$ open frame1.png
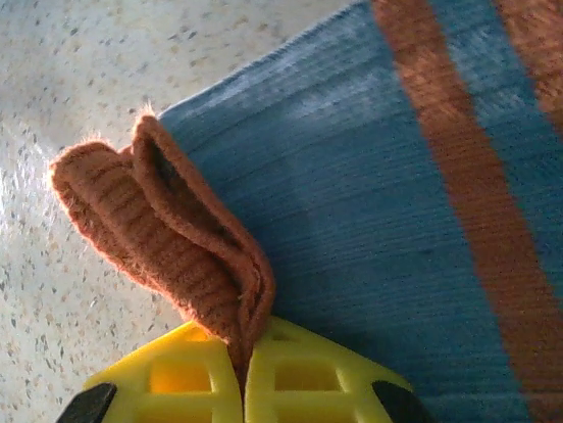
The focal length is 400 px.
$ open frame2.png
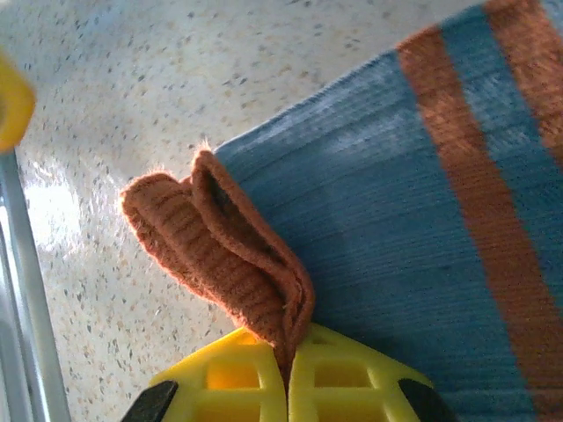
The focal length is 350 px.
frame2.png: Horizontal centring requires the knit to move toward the right.
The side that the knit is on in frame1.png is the left.
